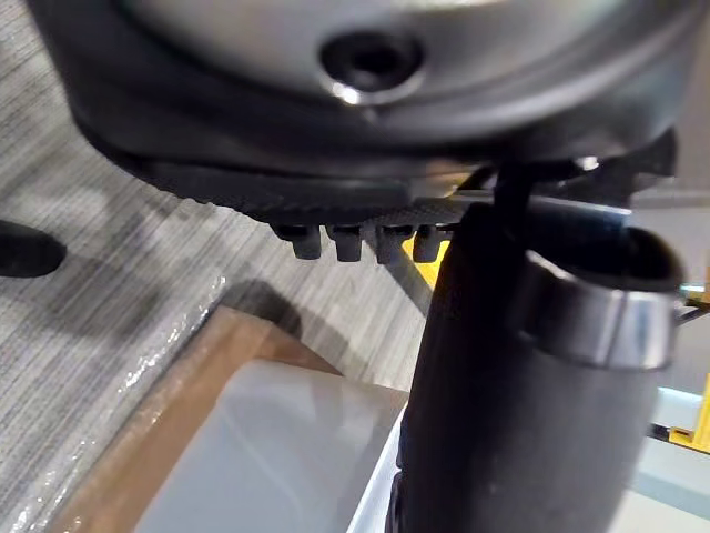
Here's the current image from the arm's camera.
Q: How far from the camera would you say the spot at [671, 307] is?
A. 8 cm
B. 4 cm
A: B
Q: Tell me how far into the scene the spot at [347, 279] sits, measured from the camera.
A. 87 cm
B. 302 cm
C. 199 cm
D. 131 cm
A: A
Q: Depth to the spot at [19, 414], please.
A. 65 cm
B. 95 cm
C. 44 cm
A: C
Q: What depth would a depth sensor at the camera report for the spot at [149, 420]?
A. 52 cm
B. 111 cm
C. 237 cm
D. 506 cm
A: A
Q: dist the spot at [58, 429] to the spot at [19, 414]?
A. 5 cm
B. 13 cm
C. 8 cm
D. 20 cm
A: A
Q: Please tell me the depth of the spot at [133, 494] as seen from the camera.
A. 45 cm
B. 30 cm
C. 20 cm
D. 68 cm
A: A
Q: Find the distance between the spot at [39, 78] and the camera.
A. 42 cm
B. 24 cm
C. 134 cm
D. 75 cm
A: A
Q: Checking: how far is the spot at [58, 429] from my camera right now?
A. 48 cm
B. 79 cm
A: A
